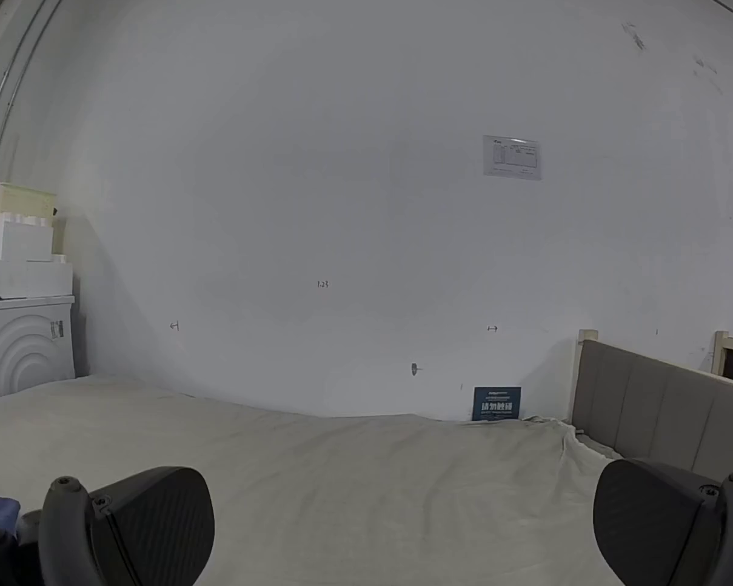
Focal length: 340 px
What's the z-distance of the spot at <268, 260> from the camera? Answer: 1.25 metres
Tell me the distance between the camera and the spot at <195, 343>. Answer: 1.29 metres
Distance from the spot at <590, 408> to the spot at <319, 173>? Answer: 1.23 metres
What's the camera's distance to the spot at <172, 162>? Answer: 1.31 metres
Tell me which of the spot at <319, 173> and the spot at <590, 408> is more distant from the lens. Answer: The spot at <319, 173>
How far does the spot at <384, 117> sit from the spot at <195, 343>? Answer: 1.14 metres
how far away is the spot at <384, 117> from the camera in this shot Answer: 1.19 metres
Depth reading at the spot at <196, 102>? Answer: 1.30 metres
